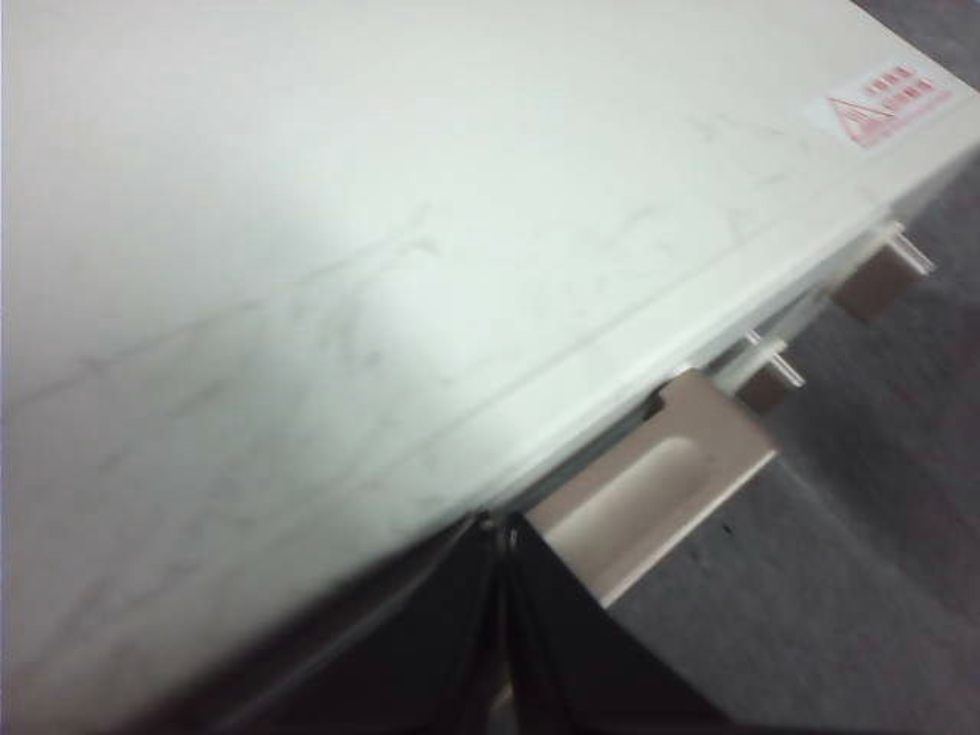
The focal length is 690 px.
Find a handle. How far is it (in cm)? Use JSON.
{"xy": [660, 496], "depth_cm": 13.9}
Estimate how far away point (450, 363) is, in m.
0.13
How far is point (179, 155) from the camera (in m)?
0.14
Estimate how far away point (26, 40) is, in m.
0.15
